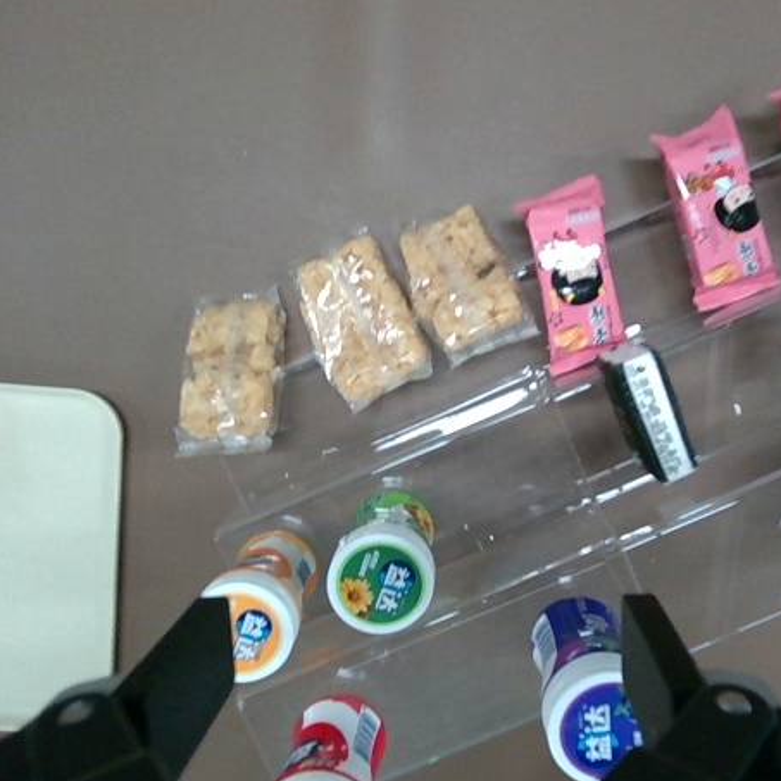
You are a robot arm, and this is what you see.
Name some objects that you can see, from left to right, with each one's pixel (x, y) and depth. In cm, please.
- packaged sandwich: [233, 350], 45.9 cm
- packaged sandwich: [368, 340], 45.7 cm
- packaged sandwich: [462, 288], 45.2 cm
- pink snack package: [566, 228], 42.9 cm
- black rectangular package: [638, 387], 36.4 cm
- pink snack package: [707, 169], 42.7 cm

